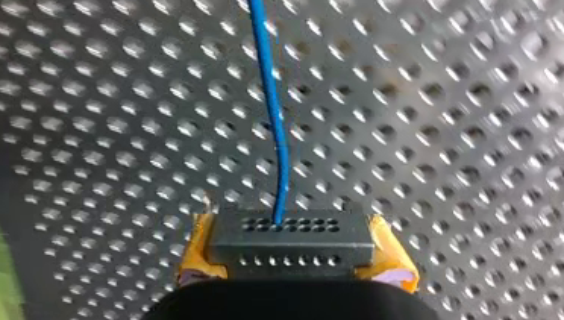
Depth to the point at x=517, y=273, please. Looking through the camera, the point at x=517, y=273 is about 24.2 cm away.
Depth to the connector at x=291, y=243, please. Looking through the camera, the connector at x=291, y=243 is about 11.1 cm away.
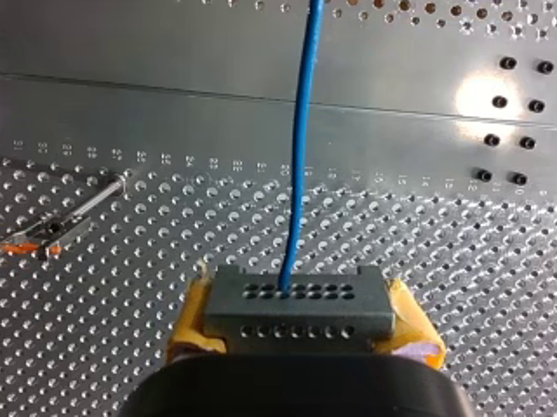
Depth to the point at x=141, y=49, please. Looking through the camera, the point at x=141, y=49 is about 41.6 cm away.
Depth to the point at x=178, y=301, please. Looking through the camera, the point at x=178, y=301 is about 47.6 cm away.
